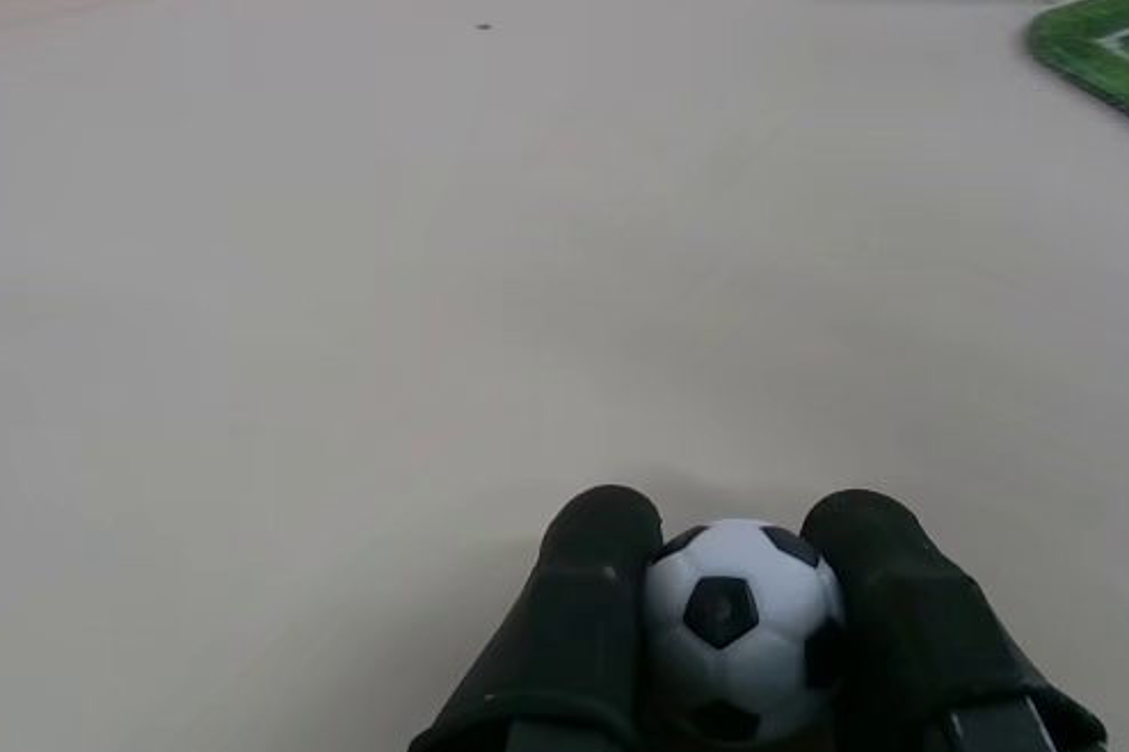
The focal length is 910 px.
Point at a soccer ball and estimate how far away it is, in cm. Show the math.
Position in the image: (734, 625)
Opposite edges: (743, 520), (743, 744)
Size in pixels = 744 - 520 = 224 px
True size ≈ 2.0 cm
Distance = focal length × true size / size in pixels = 910 × 2.0 / 224 = 8.1 cm
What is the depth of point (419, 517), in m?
0.108
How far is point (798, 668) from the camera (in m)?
0.076
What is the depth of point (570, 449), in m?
0.115
